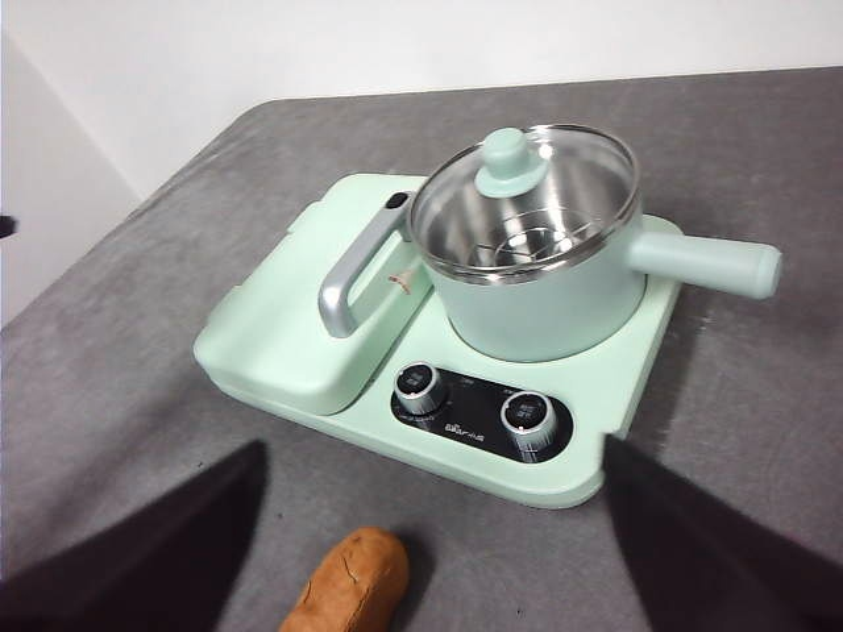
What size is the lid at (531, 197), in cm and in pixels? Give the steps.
Physical size ≈ 15.3 cm
Edges: (415, 242), (635, 159)
Size in pixels = sqrt((635 - 415)^2 + (242 - 159)^2) = 235 px
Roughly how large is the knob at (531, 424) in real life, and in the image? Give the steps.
Physical size ≈ 3.7 cm
Edges: (516, 393), (543, 447)
Size in pixels = sqrt((543 - 516)^2 + (447 - 393)^2) = 60 px
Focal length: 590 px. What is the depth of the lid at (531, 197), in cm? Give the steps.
Distance from the camera = focal length * physical size / size in pixels = 590 * 15.3 / 235 = 38.4 cm
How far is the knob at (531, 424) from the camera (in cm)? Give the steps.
Distance from the camera = focal length * physical size / size in pixels = 590 * 3.7 / 60 = 36.4 cm
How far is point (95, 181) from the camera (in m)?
1.404
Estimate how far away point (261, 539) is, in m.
0.453
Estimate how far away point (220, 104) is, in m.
1.123
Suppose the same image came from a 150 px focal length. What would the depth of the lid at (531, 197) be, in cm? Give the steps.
Distance from the camera = focal length * physical size / size in pixels = 150 * 15.3 / 235 = 9.8 cm
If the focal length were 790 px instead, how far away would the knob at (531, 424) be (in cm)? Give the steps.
Distance from the camera = focal length * physical size / size in pixels = 790 * 3.7 / 60 = 48.7 cm
